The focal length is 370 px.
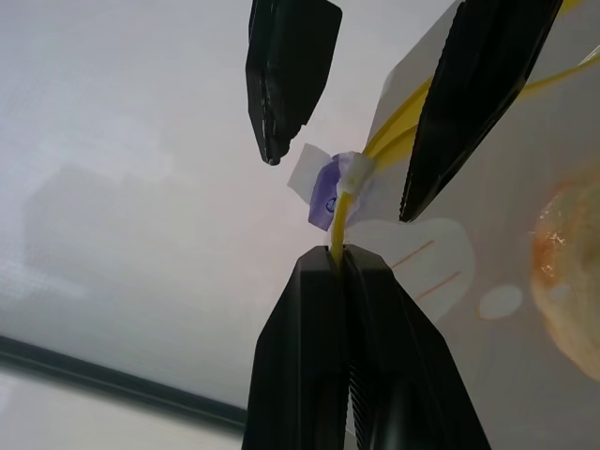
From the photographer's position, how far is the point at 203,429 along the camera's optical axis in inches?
31.22

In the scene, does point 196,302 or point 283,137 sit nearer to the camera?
point 283,137

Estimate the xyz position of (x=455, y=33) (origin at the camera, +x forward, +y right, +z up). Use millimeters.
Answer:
(73, 31, 39)

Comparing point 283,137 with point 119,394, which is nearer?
point 283,137

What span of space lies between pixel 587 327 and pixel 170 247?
2.435 ft

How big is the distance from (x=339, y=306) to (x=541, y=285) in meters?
0.209

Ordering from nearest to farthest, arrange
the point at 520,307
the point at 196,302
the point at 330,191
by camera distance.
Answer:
the point at 520,307 → the point at 330,191 → the point at 196,302

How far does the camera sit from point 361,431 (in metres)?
0.065

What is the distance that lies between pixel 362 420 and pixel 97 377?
34.26 inches

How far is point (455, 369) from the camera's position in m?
0.061

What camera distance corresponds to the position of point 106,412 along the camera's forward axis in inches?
30.03

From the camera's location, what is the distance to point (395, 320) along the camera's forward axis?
0.214ft

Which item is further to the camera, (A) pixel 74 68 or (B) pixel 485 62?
(A) pixel 74 68

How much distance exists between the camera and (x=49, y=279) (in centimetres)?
75.4

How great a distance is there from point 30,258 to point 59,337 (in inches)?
6.93

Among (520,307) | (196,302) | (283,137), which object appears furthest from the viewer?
(196,302)

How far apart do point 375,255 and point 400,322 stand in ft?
0.069

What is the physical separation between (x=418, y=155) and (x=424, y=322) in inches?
1.51

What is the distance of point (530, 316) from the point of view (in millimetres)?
223

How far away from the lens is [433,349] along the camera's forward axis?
0.063 meters

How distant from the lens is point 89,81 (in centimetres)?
71.5

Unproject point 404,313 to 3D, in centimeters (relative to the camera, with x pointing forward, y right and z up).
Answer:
(6.7, 1.9, -1.6)

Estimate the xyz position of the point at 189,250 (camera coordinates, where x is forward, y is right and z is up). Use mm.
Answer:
(808, -240, -53)
